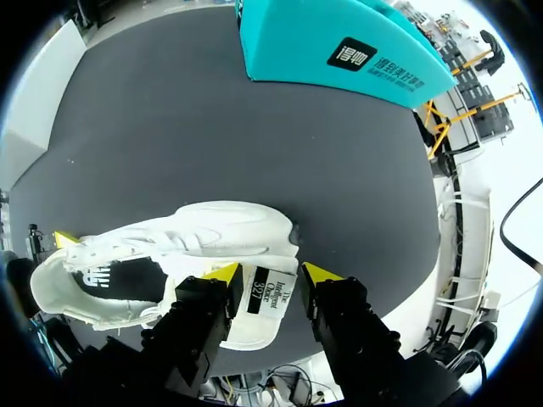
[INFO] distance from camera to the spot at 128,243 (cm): 13.2
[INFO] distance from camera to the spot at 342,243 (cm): 21.6
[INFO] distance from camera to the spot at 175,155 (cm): 17.8
